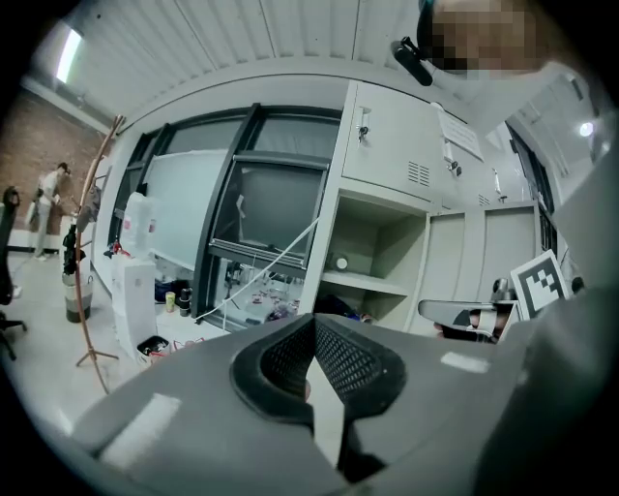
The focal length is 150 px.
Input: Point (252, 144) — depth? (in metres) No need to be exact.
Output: 1.23 m.
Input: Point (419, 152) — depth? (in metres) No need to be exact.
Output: 0.31 m.
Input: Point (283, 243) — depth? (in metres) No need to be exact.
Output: 1.22 m.
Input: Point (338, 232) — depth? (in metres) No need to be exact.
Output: 0.71 m.
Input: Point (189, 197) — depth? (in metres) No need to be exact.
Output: 1.17 m.
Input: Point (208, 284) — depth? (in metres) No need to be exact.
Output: 1.14 m.
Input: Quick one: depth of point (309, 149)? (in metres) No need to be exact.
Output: I'd estimate 1.20 m.
